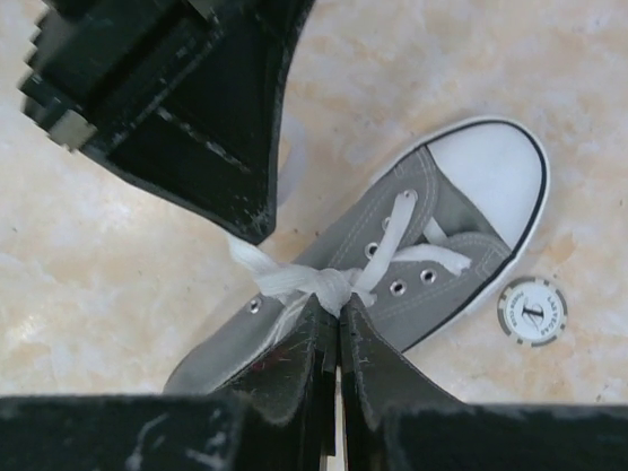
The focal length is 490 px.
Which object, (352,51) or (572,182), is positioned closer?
(572,182)

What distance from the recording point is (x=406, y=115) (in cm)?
29.8

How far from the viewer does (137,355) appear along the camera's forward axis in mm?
293

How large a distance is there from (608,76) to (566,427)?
12.94 inches

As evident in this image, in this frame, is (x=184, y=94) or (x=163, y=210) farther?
(x=163, y=210)

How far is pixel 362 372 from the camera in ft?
0.282

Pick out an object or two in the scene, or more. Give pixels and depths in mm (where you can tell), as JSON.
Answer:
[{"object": "bunched lace knot", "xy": [337, 304]}, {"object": "poker chip", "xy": [534, 311], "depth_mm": 274}]

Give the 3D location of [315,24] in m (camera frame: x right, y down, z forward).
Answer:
(0.002, -0.134, 0.311)

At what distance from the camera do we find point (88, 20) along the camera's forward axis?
0.112 metres

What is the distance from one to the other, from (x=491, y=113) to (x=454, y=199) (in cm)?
8.5

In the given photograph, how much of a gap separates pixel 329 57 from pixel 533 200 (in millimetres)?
153

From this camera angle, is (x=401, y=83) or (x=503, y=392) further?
(x=401, y=83)

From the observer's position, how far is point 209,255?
11.71 inches

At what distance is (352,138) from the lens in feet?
0.982

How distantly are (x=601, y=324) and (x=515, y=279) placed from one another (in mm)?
56

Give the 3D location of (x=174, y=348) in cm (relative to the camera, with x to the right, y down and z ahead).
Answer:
(-8.1, 6.6, 29.2)

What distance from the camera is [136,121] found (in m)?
0.139

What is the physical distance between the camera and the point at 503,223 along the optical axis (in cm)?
24.4
